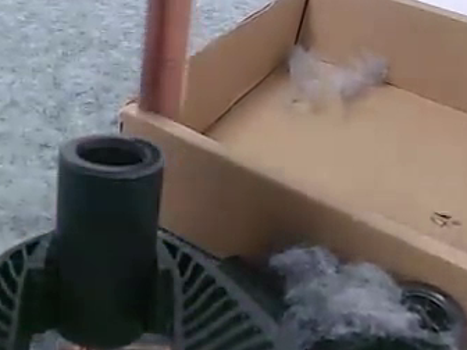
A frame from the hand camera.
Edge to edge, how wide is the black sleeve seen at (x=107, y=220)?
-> 1.9 centimeters.
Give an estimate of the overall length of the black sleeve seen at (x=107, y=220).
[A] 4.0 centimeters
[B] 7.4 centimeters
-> [A]
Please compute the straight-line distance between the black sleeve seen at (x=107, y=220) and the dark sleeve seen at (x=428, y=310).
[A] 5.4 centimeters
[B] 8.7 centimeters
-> [B]
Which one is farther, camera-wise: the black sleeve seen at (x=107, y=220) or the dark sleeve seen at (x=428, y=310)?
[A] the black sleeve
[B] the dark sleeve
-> [B]
